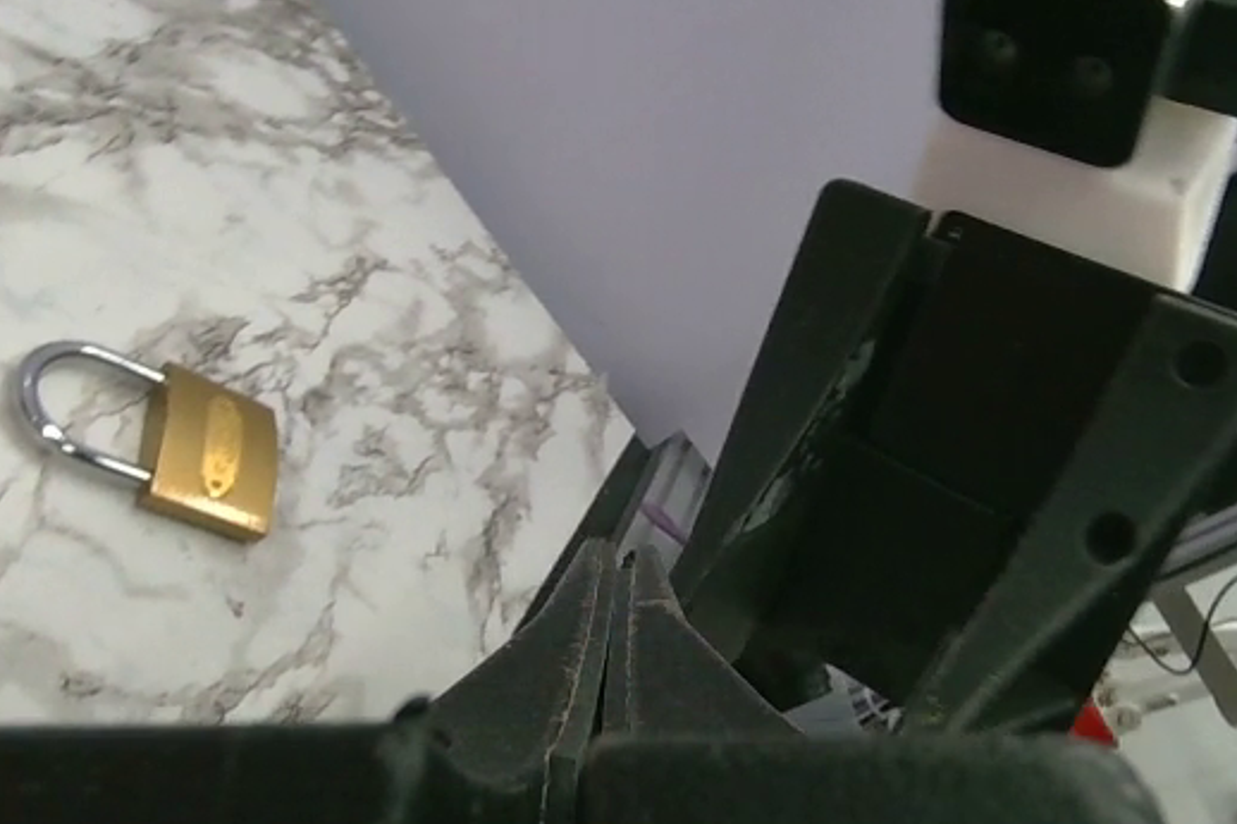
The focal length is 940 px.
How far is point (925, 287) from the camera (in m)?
0.189
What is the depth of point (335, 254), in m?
0.536
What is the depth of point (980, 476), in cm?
18.5
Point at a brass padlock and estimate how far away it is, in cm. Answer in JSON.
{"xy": [206, 474], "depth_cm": 36.4}
